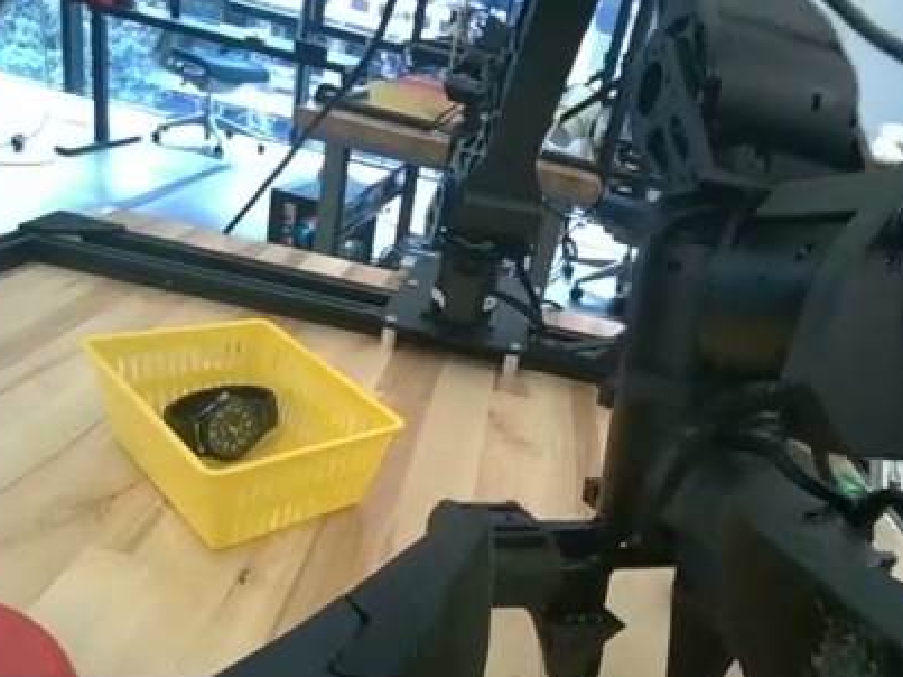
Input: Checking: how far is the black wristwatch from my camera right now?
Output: 41.2 cm
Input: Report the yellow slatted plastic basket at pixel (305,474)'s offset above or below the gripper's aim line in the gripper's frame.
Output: 10.2 cm down
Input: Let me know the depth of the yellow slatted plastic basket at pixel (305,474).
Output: 36.4 cm
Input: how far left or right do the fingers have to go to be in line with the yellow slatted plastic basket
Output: 13.2 cm to the left
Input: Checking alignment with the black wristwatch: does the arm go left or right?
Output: left
